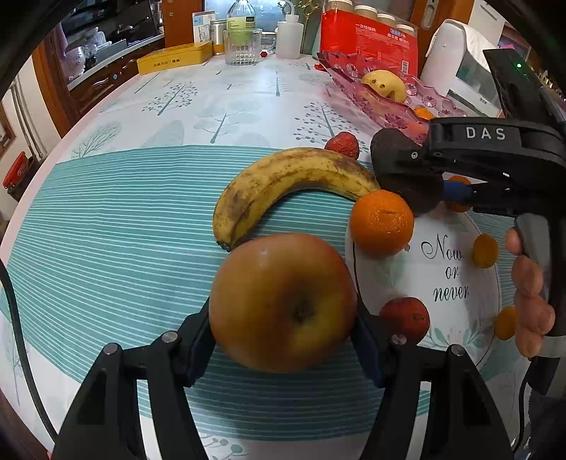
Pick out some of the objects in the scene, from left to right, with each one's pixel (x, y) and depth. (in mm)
1. yellow banana: [243, 203], 128 mm
2. pink glass fruit bowl: [346, 71], 264 mm
3. white round placemat: [462, 299], 136 mm

